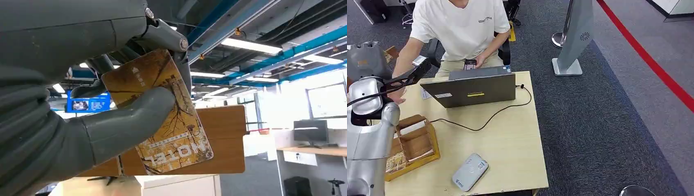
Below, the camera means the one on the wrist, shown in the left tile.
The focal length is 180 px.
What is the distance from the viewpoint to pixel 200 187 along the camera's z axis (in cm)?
41.7
